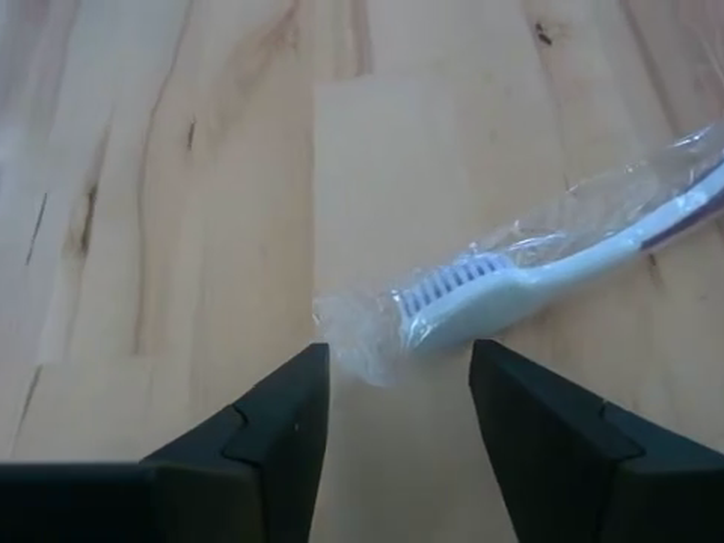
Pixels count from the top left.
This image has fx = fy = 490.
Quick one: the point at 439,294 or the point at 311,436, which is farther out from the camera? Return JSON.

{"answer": "point at 439,294"}

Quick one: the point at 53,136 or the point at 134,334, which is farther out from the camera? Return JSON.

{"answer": "point at 53,136"}

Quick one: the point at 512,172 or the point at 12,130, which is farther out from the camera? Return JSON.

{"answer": "point at 12,130"}

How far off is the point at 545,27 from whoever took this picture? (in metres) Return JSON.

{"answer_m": 0.141}

